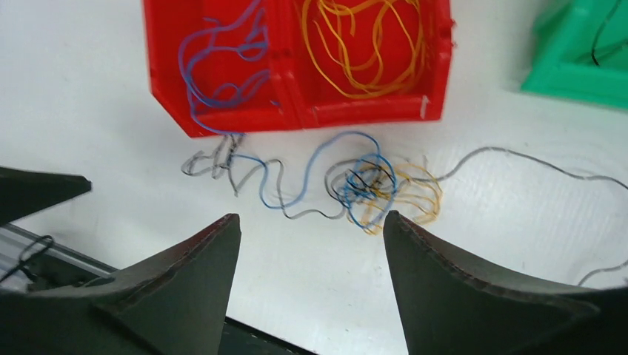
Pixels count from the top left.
Sliding the red two-part bin at [297, 103] over to the smaller green plastic bin at [580, 25] would move it in the image in this vertical direction: up.
If the robot picked up the smaller green plastic bin at [580, 25], it would carry it to the red two-part bin at [297, 103] by moving it to the left in the frame.
